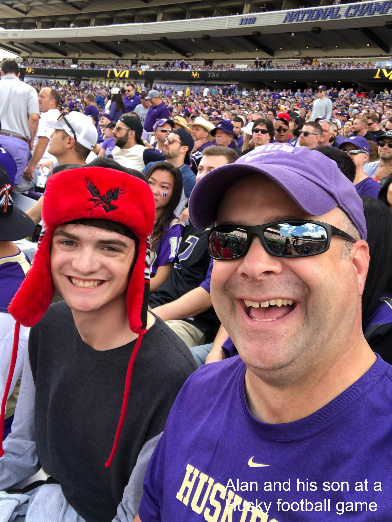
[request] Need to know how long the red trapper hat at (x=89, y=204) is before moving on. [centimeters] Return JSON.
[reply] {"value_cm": 55.6}
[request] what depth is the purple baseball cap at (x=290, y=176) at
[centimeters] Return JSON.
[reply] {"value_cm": 83.2}
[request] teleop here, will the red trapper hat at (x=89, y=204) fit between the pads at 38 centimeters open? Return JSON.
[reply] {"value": true}
